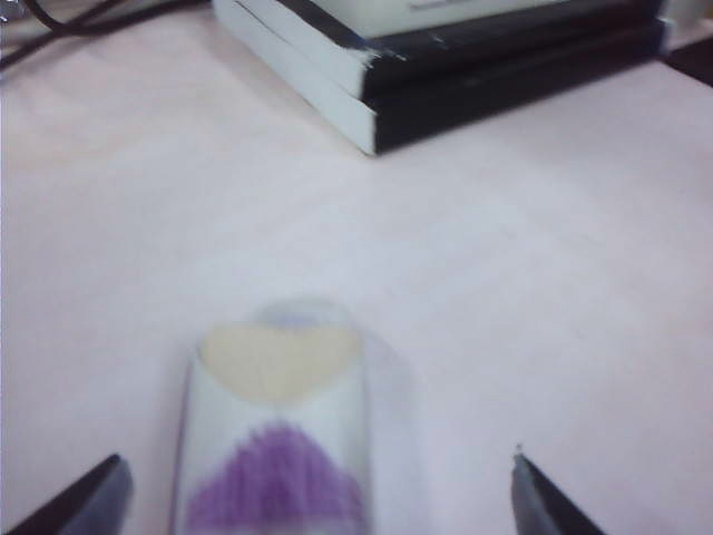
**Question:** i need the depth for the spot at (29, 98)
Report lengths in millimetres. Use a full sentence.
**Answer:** The camera's distance to the spot at (29, 98) comes out to 287 mm.

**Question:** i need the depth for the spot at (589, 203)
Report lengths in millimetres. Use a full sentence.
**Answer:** The camera's distance to the spot at (589, 203) comes out to 265 mm.

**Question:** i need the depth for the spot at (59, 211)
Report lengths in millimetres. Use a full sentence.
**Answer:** The camera's distance to the spot at (59, 211) comes out to 227 mm.

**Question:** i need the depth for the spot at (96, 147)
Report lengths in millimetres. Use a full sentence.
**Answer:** The camera's distance to the spot at (96, 147) comes out to 261 mm.

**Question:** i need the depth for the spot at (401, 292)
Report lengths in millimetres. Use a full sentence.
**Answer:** The camera's distance to the spot at (401, 292) comes out to 211 mm.

